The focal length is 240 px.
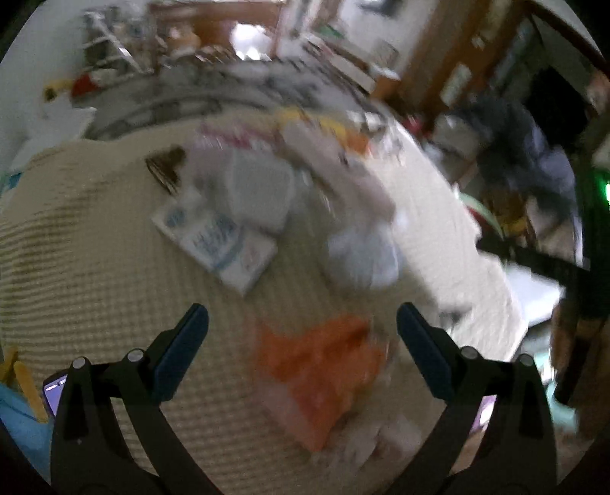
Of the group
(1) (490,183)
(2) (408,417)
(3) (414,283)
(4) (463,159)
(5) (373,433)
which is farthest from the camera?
(4) (463,159)

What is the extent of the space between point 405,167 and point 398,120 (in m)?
2.275

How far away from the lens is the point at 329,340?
159 millimetres

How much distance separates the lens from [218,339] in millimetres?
178

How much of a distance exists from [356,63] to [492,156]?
2.471 m

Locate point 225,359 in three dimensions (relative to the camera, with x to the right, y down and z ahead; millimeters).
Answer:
(-66, 101, 171)

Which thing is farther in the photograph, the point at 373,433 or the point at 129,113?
the point at 129,113

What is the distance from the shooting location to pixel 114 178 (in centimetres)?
22.5

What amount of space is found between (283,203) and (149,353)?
0.136 metres

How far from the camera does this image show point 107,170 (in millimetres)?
225

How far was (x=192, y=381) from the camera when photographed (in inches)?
6.02

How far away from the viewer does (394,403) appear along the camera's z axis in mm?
175

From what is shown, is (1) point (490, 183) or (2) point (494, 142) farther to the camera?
(1) point (490, 183)

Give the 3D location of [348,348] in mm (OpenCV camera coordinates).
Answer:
(33, 82, 159)

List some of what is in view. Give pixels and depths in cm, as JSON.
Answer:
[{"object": "orange wrapper", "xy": [320, 365], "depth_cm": 16.0}, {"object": "white printed box", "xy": [217, 243], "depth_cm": 18.2}, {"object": "crumpled white bag", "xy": [362, 251], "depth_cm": 19.6}]

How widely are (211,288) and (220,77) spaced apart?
0.471 meters

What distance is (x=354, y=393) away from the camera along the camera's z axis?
17.6 centimetres

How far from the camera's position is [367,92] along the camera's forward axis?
7.382 ft
